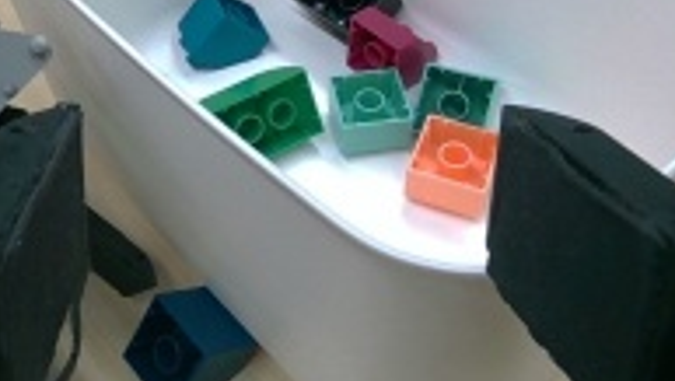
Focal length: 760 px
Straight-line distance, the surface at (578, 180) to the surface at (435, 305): 85 mm.
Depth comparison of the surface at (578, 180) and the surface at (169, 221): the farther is the surface at (169, 221).
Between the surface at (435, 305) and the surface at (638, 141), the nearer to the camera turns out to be the surface at (435, 305).
